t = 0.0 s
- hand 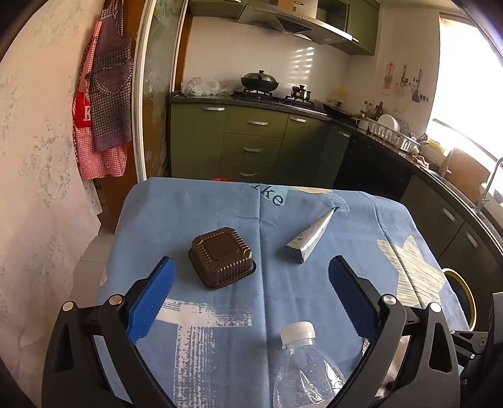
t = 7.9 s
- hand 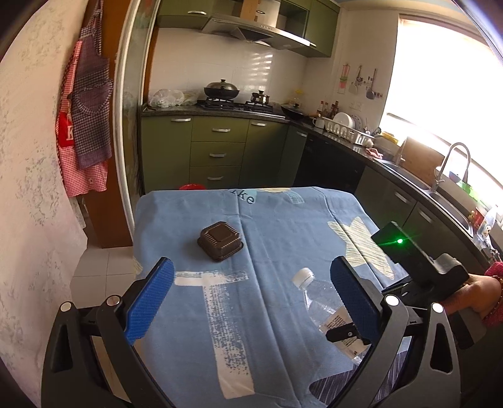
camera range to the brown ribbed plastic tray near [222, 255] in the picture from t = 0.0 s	8 inches
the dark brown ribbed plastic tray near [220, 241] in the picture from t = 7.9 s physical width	3 inches
